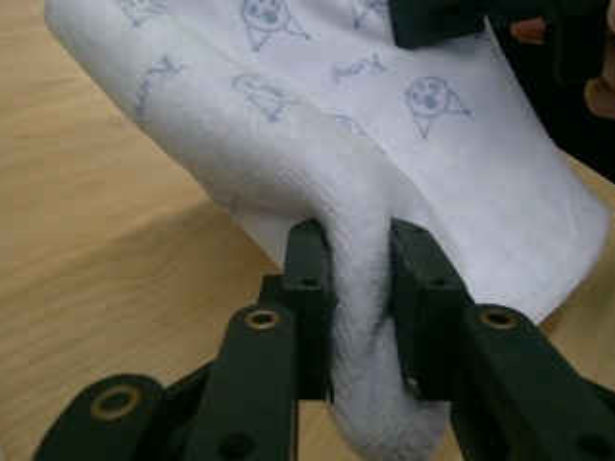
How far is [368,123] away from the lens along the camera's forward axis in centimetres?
17.7

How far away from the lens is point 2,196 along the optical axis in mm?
230

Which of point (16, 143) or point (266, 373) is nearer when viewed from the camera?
point (266, 373)

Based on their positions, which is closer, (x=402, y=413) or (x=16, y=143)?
(x=402, y=413)

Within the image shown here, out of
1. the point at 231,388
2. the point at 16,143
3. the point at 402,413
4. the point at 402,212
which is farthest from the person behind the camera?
the point at 16,143

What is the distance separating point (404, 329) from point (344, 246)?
2.2cm

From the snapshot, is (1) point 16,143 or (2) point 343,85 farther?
(1) point 16,143

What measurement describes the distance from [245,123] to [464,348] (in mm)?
66

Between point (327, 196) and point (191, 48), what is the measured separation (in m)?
0.061

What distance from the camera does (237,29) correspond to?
0.548 ft

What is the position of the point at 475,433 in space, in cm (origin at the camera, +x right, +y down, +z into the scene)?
(2.9, 3.4, 7.0)

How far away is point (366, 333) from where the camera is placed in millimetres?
90

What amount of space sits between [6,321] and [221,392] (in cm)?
18.2

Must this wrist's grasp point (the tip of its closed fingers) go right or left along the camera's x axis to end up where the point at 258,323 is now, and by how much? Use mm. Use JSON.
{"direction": "left", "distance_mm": 20}

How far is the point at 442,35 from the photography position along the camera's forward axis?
18.5 cm

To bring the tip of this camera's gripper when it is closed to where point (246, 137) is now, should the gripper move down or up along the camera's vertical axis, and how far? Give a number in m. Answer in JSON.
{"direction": "up", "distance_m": 0.029}

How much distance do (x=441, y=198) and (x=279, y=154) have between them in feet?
0.323

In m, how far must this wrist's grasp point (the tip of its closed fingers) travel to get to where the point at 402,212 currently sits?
0.020

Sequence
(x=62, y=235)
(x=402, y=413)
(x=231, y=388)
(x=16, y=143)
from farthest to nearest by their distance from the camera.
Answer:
(x=16, y=143) → (x=62, y=235) → (x=402, y=413) → (x=231, y=388)

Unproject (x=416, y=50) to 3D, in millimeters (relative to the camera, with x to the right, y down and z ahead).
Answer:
(50, -83, 191)

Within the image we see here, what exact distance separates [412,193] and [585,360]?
185 millimetres

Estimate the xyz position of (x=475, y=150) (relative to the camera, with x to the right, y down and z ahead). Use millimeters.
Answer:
(76, -36, 187)

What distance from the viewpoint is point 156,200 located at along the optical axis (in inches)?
9.75

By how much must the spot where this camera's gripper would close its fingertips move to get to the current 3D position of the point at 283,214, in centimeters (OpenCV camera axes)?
(-1.8, -1.2, 0.2)

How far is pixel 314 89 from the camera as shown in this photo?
0.571 ft

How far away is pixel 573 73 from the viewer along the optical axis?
0.194m

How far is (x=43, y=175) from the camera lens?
24.5cm
